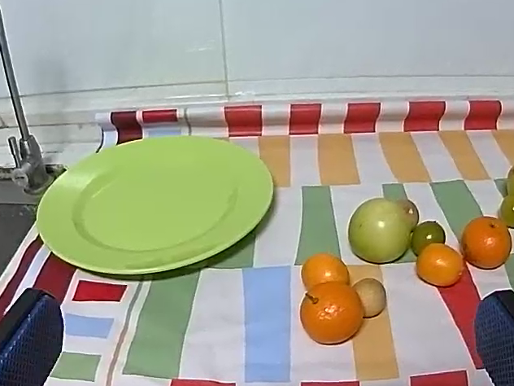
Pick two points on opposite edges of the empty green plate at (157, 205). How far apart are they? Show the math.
Physical span: about 21.8 cm
Edge pixels: (39, 233), (272, 177)
Span in pixels = sqrt((272 - 39)^2 + (233 - 177)^2) = 240 px
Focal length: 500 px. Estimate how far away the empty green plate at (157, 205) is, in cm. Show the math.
Distance = focal length * physical span / span in pixels = 500 * 21.8 / 240 = 45.4 cm
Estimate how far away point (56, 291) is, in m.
0.362
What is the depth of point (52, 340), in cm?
9.8
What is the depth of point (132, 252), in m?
0.390
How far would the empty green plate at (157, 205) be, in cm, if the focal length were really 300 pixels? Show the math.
Distance = focal length * physical span / span in pixels = 300 * 21.8 / 240 = 27.2 cm
